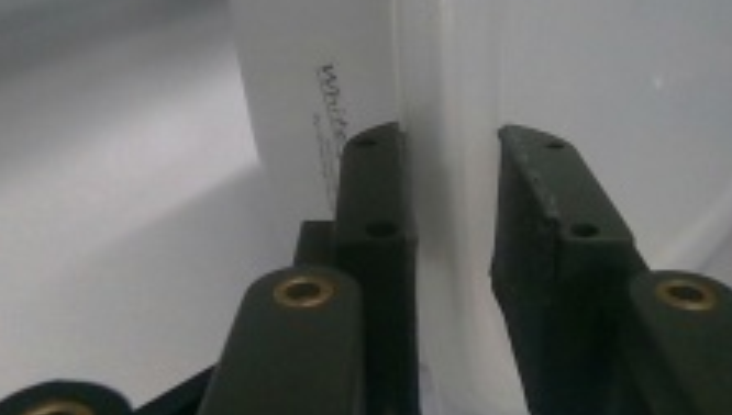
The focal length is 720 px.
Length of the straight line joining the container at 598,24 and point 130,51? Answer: Looks like 12.4 centimetres.
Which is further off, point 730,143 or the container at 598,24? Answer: I think point 730,143.
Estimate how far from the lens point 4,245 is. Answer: About 16.1 centimetres from the camera.
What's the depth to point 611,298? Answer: 8.0 centimetres from the camera.
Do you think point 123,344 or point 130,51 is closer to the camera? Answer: It looks like point 123,344 is nearer.
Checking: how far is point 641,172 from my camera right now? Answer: Approximately 17.5 centimetres.
